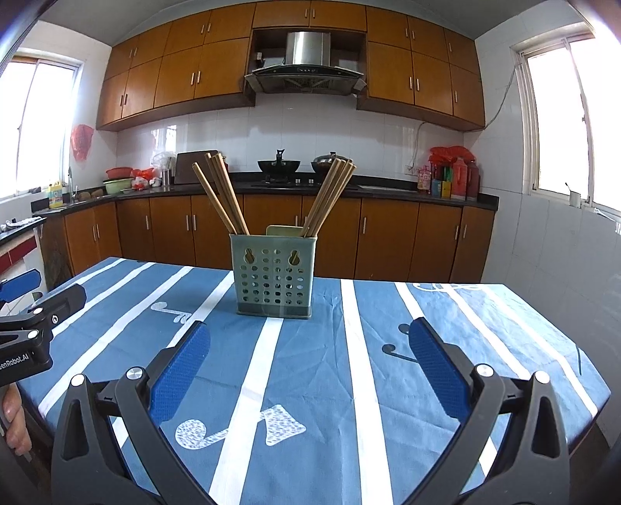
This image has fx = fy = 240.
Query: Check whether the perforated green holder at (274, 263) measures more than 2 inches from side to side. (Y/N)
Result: Y
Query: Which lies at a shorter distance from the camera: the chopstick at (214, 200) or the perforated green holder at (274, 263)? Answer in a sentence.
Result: The chopstick is closer.
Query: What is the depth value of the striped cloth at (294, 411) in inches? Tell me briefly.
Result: Around 8.7 inches.
